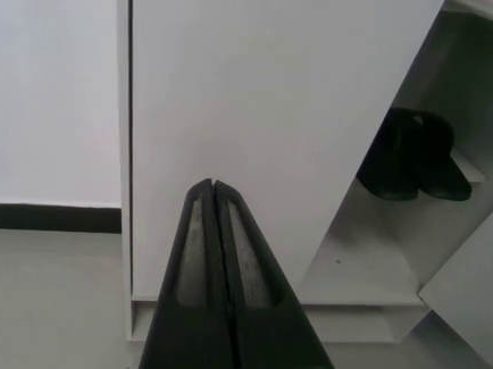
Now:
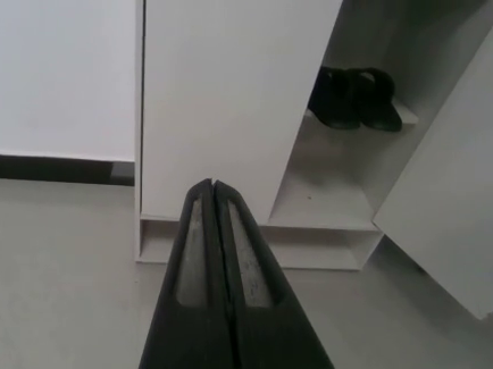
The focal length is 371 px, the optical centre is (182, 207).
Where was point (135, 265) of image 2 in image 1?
[127, 345]
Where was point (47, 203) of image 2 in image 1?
[21, 261]
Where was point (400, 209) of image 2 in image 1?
[458, 288]
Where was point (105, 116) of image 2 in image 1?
[88, 159]
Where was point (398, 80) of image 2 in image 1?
[454, 121]
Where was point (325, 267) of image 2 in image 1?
[355, 342]
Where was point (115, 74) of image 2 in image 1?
[99, 111]
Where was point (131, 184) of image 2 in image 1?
[122, 233]
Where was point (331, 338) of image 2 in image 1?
out of view
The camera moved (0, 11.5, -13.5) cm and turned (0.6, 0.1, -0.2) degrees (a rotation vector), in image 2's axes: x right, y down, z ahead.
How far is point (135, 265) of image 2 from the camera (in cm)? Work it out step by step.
In image 1: (127, 345)
Lens distortion: small
With the camera's turn undone = (127, 345) rotated by (-0.6, -0.1, 0.2) degrees = (126, 349)
Parallax in y = 349 - 265 = 84 px
Pixels from centre = 349 - 207 = 142 px
Depth = (focal length × move down - pixels from centre × move ahead) / parallax = (371 × 11.5 - 142 × (-13.5)) / 84 = (4266.5 - (-1917)) / 84 = 6183.5 / 84 = 73.6 cm
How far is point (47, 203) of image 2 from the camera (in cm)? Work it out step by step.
In image 1: (21, 261)
Lens distortion: small
With the camera's turn undone = (21, 261) rotated by (-0.6, -0.1, 0.2) degrees = (20, 264)
Parallax in y = 264 - 203 = 61 px
Pixels from centre = 264 - 207 = 57 px
Depth = (focal length × move down - pixels from centre × move ahead) / parallax = (371 × 11.5 - 57 × (-13.5)) / 61 = (4266.5 - (-769.5)) / 61 = 5036 / 61 = 82.6 cm
